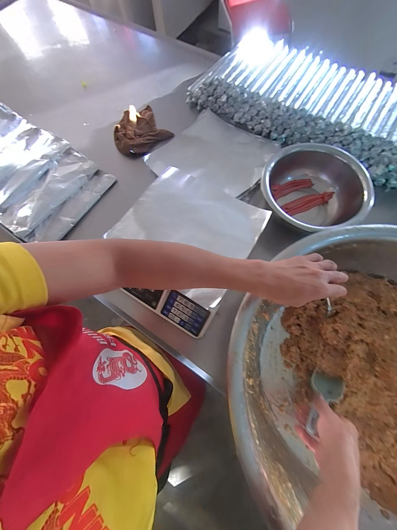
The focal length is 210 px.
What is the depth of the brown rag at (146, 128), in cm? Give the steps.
Endpoints: (113, 131), (173, 135)
Real size ≈ 22.4 cm
Size in pixels = √((173 − 113)² + (135 − 131)²) = 60 px
Depth = focal length × real size ÷ size in pixels = 210 × 22.4 ÷ 60 = 78.4 cm
